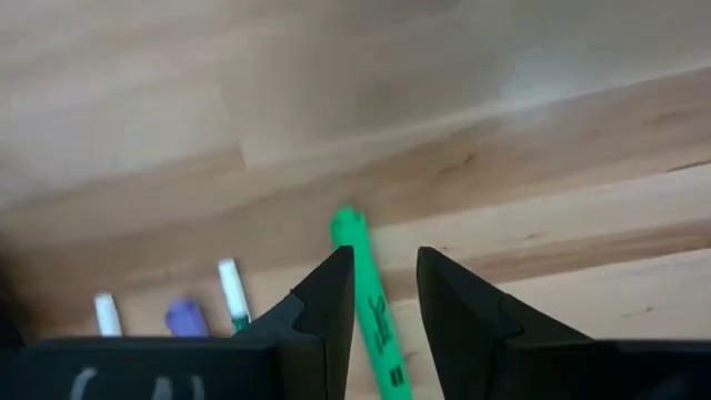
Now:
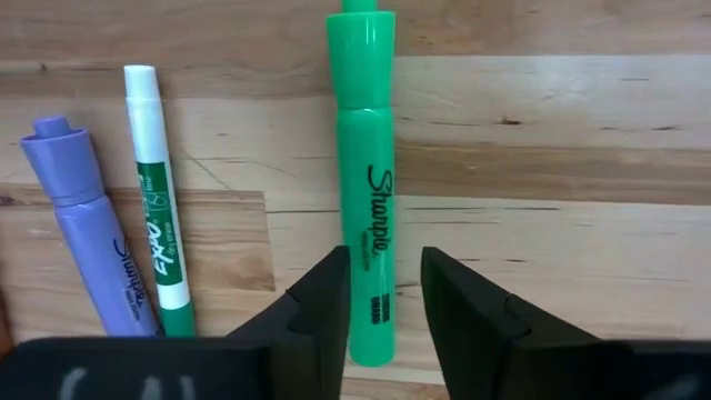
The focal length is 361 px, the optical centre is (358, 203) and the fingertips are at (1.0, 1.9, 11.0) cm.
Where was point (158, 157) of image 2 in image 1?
[242, 310]
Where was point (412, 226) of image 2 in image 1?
[405, 315]
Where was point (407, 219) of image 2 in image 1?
[400, 314]
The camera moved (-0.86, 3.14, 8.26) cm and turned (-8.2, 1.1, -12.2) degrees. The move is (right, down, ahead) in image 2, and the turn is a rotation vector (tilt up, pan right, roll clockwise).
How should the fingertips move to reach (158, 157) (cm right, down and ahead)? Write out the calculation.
Match in image 1: (242, 310)
Lens distortion: small
Without the rotation = (242, 310) rotated by (8.2, -1.1, 12.2) degrees = (223, 230)
Disparity in y = 230 - 157 = 73 px
Pixels from centre = 230 - 203 = 27 px
Depth = (focal length * move down - pixels from centre * move ahead) / disparity = (361 * 3.14 - 27 * 8.26) / 73 = (1133.54 - 223.02) / 73 = 910.52 / 73 = 12.5 cm
Right of the camera = (x - centre x) * depth / focal length = (158 - 358) * 12.5 / 361 = -6.9 cm
Down from the camera = (y - centre y) * depth / focal length = (157 - 203) * 12.5 / 361 = -1.6 cm
Offset = (right, down, depth) - fingertips = (-6.9, -1.6, 12.5) - (1.0, 1.9, 11.0) = (-7.9, -3.5, 1.5) cm
Between the fingers? no
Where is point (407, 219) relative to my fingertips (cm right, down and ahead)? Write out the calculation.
Match in image 1: (400, 314)
Lens distortion: small
Without the rotation = (400, 314) rotated by (8.2, -1.1, 12.2) degrees = (374, 265)
Disparity in y = 265 - 219 = 46 px
Pixels from centre = 265 - 203 = 62 px
Depth = (focal length * move down - pixels from centre * move ahead) / disparity = (361 * 3.14 - 62 * 8.26) / 46 = (1133.54 - 512.12) / 46 = 621.42 / 46 = 13.5 cm
Right of the camera = (x - centre x) * depth / focal length = (407 - 358) * 13.5 / 361 = 1.8 cm
Down from the camera = (y - centre y) * depth / focal length = (219 - 203) * 13.5 / 361 = 0.6 cm
Offset = (right, down, depth) - fingertips = (1.8, 0.6, 13.5) - (1.0, 1.9, 11.0) = (0.8, -1.3, 2.5) cm
Between the fingers? no
